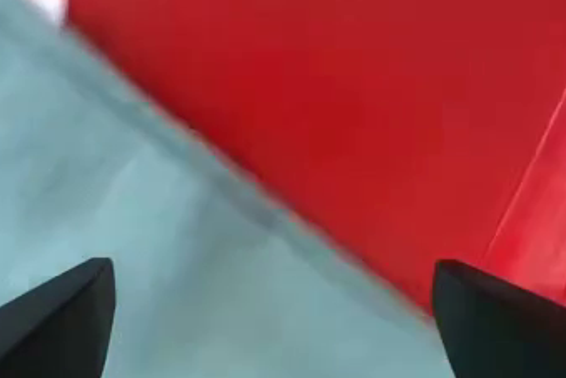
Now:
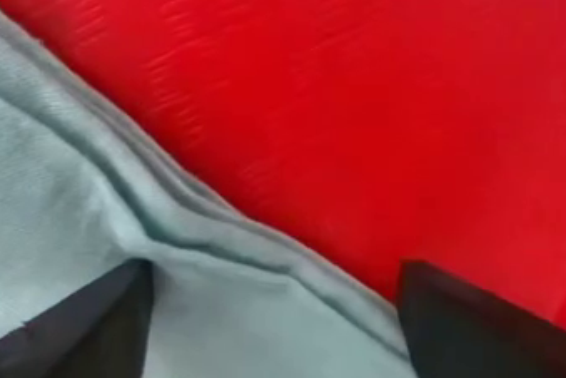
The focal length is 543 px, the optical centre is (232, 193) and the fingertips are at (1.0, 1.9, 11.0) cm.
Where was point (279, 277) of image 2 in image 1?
[262, 230]
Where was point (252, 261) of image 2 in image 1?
[244, 216]
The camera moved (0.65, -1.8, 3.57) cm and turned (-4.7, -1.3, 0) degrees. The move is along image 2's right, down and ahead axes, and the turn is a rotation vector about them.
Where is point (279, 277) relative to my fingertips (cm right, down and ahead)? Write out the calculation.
In image 1: (262, 230)
Lens distortion: small
Corrected for the turn = (262, 230) rotated by (4.7, 1.3, 0) degrees = (274, 185)
Parallax in y = 185 - 277 = -92 px
Pixels from centre = 185 - 193 = -8 px
Depth = (focal length * move down - pixels from centre * move ahead) / parallax = (543 * (-1.8) - (-8) * 3.57) / (-92) = (-977.4 - (-28.56)) / (-92) = -948.84 / (-92) = 10.3 cm
Right of the camera = (x - centre x) * depth / focal length = (279 - 232) * 10.3 / 543 = 0.9 cm
Down from the camera = (y - centre y) * depth / focal length = (277 - 193) * 10.3 / 543 = 1.6 cm
From the fingertips = (right, down, depth) - fingertips = (0.9, 1.6, 10.3) - (1.0, 1.9, 11.0) = (-0.1, -0.3, -0.7) cm
Between the fingers? yes
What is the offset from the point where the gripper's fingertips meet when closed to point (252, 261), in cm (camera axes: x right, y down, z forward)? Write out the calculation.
In image 1: (244, 216)
Lens distortion: small
Corrected for the turn = (244, 216) rotated by (4.7, 1.3, 0) degrees = (256, 171)
Parallax in y = 171 - 261 = -90 px
Pixels from centre = 171 - 193 = -22 px
Depth = (focal length * move down - pixels from centre * move ahead) / parallax = (543 * (-1.8) - (-22) * 3.57) / (-90) = (-977.4 - (-78.54)) / (-90) = -898.86 / (-90) = 10.0 cm
Right of the camera = (x - centre x) * depth / focal length = (252 - 232) * 10.0 / 543 = 0.4 cm
Down from the camera = (y - centre y) * depth / focal length = (261 - 193) * 10.0 / 543 = 1.3 cm
From the fingertips = (right, down, depth) - fingertips = (0.4, 1.3, 10.0) - (1.0, 1.9, 11.0) = (-0.6, -0.6, -1.0) cm
Between the fingers? yes
